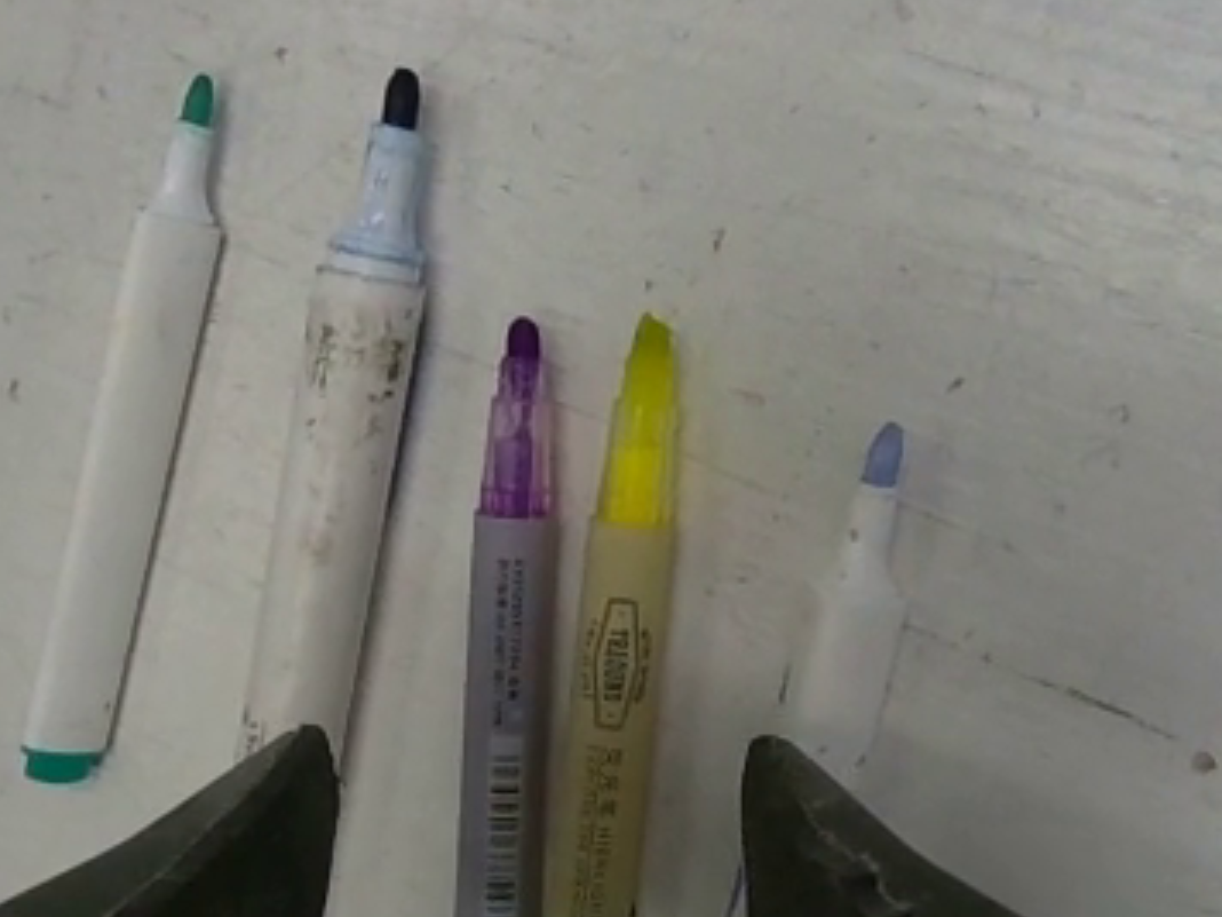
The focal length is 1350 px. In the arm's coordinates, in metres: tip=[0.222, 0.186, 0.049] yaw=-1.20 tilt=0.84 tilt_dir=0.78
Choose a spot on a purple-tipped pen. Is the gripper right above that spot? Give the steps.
Purple-tipped pen: pixel (516, 451)
Where the gripper would land: (629, 721)
Offset right in the image ≈ -0.016 m
Offset up in the image ≈ 0.034 m
Image right, in the arm's axes = (cos(yaw), sin(yaw)) = (cos(-1.20), sin(-1.20)) = (0.362, -0.932)
Image up, in the arm's axes = (-sin(yaw), cos(yaw)) = (0.932, 0.362)
Move = offset right * image right + offset up * image up = -0.016 * (0.362, -0.932) + 0.034 * (0.932, 0.362) = (0.026, 0.027) m
Goal = tip + move = (0.222, 0.186) + (0.026, 0.027) = (0.248, 0.213) m
Length of the move = sqrt(0.026^2 + 0.027^2) = 0.037 m
Lined up (within 0.02 m)? 0.037 >= 0.02, so no
